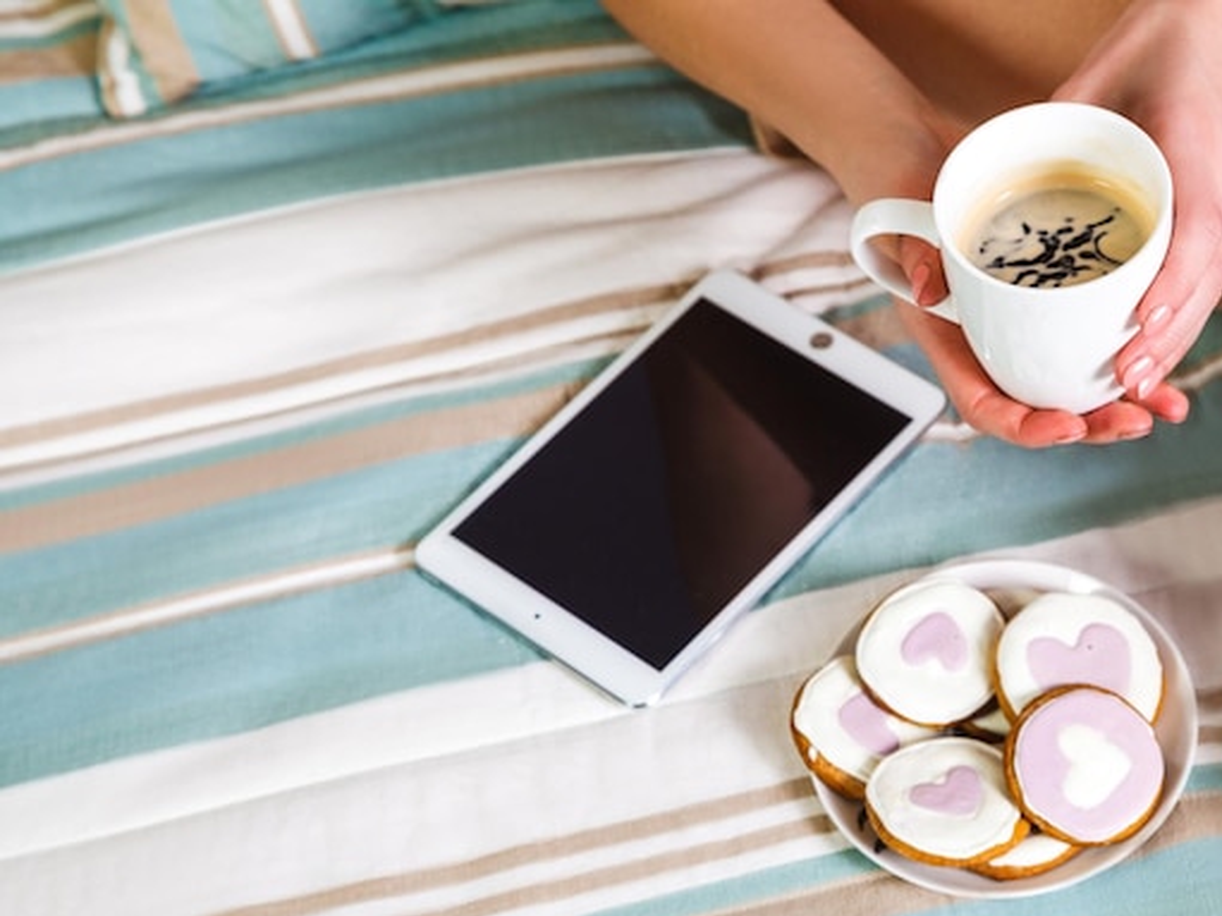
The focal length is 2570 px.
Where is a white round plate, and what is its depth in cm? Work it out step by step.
Pixel: (1094, 857)
Endpoints: (926, 886), (1151, 618)
Size in pixels = √((1151 - 926)² + (886 - 618)²) = 350 px
Physical size ≈ 14.8 cm
Depth = focal length · physical size / size in pixels = 2570 · 14.8 / 350 = 108.7 cm
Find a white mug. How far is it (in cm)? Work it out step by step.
Pixel: (1034, 316)
Endpoints: (1027, 106), (1043, 407)
Size in pixels = √((1043 - 1027)² + (407 - 106)²) = 301 px
Physical size ≈ 11.3 cm
Depth = focal length · physical size / size in pixels = 2570 · 11.3 / 301 = 96.5 cm
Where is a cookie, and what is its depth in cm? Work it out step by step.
Pixel: (1077, 654)
Endpoints: (998, 646), (1158, 658)
Size in pixels = √((1158 - 998)² + (658 - 646)²) = 160 px
Physical size ≈ 6.8 cm
Depth = focal length · physical size / size in pixels = 2570 · 6.8 / 160 = 109.2 cm
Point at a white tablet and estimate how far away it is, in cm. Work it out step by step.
Pixel: (680, 486)
Endpoints: (498, 615), (876, 352)
Size in pixels = √((876 - 498)² + (615 - 352)²) = 460 px
Physical size ≈ 21.4 cm
Depth = focal length · physical size / size in pixels = 2570 · 21.4 / 460 = 119.6 cm
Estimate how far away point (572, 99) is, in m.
1.362
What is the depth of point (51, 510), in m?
1.236
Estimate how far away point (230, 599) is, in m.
1.198
